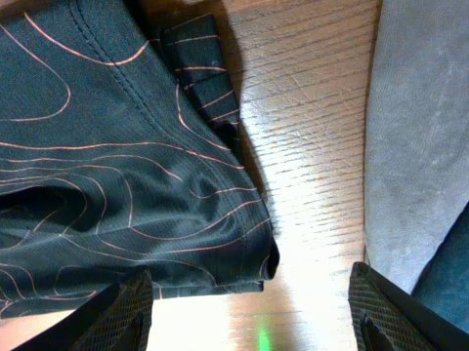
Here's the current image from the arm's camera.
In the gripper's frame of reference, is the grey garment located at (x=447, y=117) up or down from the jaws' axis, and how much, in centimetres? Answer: 3.8 cm up
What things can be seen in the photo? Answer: Dark cloth, grey cloth, wooden surface, black gripper fingers
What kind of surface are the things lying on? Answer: A brown wood-grain surface
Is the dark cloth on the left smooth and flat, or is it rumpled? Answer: It is rumpled, with several folds and creases.
